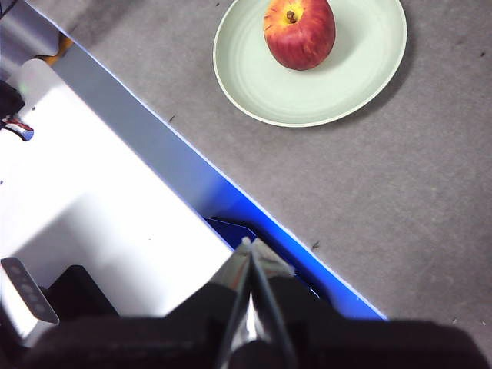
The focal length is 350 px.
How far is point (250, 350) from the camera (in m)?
0.09
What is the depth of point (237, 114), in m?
0.39
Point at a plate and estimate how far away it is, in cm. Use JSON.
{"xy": [277, 95], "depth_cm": 38.1}
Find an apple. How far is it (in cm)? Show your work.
Pixel: (297, 26)
Edge pixels: (264, 34), (334, 34)
Size in the image = 334 - 264 = 70 px
Actual size: about 6.8 cm
Depth = focal length * actual size / size in the image = 350 * 6.8 / 70 = 34.0 cm
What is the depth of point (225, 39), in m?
0.42
